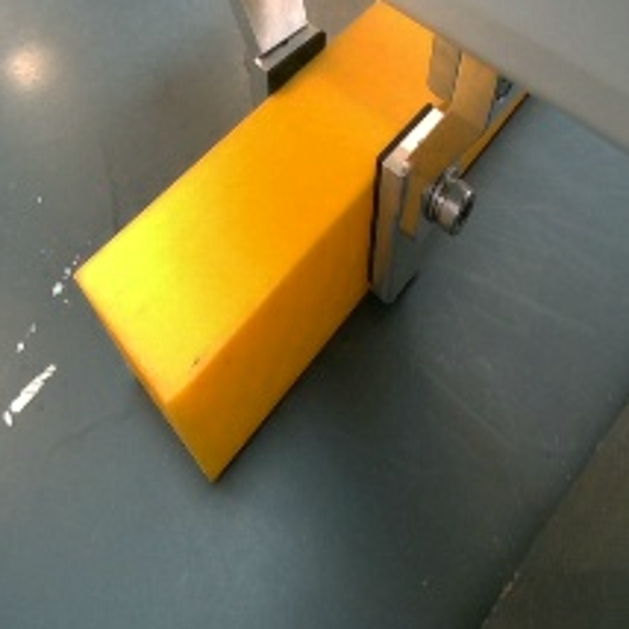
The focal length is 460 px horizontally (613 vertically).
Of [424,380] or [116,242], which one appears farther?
[424,380]

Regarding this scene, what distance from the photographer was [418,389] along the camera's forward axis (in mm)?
133

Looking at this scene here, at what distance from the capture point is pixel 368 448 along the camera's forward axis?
12.7 centimetres

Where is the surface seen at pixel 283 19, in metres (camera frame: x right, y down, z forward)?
(-0.009, -0.062, 0.128)

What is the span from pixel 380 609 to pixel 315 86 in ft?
0.341

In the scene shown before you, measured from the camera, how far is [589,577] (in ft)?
0.316

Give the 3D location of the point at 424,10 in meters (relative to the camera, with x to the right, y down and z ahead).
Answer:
(0.016, -0.034, 0.068)

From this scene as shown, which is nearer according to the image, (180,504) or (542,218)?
(180,504)

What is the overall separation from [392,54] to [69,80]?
14.0 cm

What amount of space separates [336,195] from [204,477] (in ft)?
0.219

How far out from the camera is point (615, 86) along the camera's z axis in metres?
0.052

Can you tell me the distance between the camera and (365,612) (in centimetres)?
11.1

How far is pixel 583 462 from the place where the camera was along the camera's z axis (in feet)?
0.405

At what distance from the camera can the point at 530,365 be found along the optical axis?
135 mm

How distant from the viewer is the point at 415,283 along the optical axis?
0.148m

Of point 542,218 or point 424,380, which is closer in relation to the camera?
point 424,380

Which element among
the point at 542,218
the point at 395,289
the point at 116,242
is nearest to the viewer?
the point at 116,242

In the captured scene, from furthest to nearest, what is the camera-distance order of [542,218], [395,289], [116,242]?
[542,218] → [395,289] → [116,242]

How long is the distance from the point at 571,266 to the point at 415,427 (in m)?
0.069

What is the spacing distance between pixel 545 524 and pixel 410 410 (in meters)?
0.041

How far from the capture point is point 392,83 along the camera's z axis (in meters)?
0.127

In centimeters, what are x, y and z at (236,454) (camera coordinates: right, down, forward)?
(-2.2, 2.9, 12.7)

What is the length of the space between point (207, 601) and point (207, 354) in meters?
0.051
